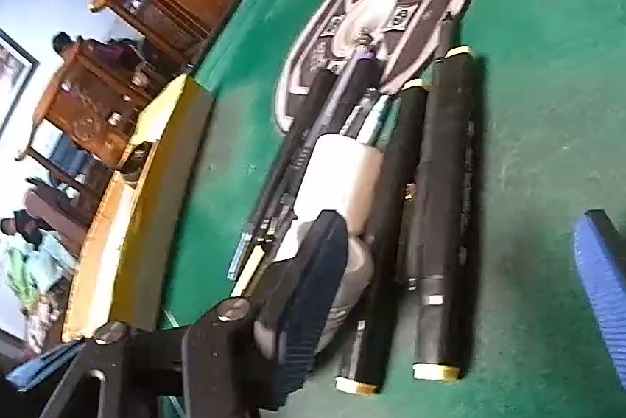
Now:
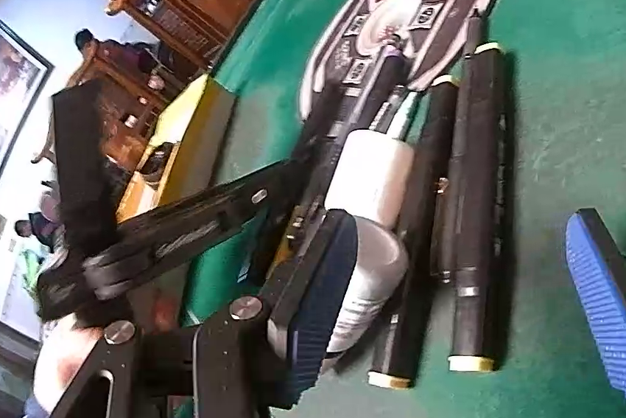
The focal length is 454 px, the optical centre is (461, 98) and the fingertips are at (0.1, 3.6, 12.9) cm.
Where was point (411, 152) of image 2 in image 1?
[379, 157]
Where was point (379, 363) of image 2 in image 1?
[346, 369]
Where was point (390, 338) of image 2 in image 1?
[357, 345]
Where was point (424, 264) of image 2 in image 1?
[390, 271]
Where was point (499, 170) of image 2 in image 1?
[466, 177]
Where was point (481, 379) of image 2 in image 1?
[445, 387]
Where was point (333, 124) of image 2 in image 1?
[306, 127]
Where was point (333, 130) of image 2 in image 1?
[305, 133]
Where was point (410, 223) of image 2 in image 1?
[377, 229]
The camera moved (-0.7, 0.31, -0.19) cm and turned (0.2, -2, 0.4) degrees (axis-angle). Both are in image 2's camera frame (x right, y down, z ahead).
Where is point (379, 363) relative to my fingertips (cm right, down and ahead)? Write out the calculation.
In image 1: (346, 369)
Lens distortion: too large to triangulate
Depth by eye ≈ 15.1 cm
Right of the camera ≈ -3.1 cm
Down from the camera ≈ 10.2 cm
From the fingertips = (right, down, depth) − fingertips = (-3.1, 10.2, 15.1) − (0.1, 3.6, 12.9) = (-3.2, 6.6, 2.2) cm
Between the fingers? no
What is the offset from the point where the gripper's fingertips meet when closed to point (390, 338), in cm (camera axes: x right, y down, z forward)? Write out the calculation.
In image 1: (357, 345)
Lens distortion: too large to triangulate
Depth by eye ≈ 15.6 cm
Right of the camera ≈ -2.7 cm
Down from the camera ≈ 9.3 cm
From the fingertips = (right, down, depth) − fingertips = (-2.7, 9.3, 15.6) − (0.1, 3.6, 12.9) = (-2.8, 5.7, 2.7) cm
Between the fingers? no
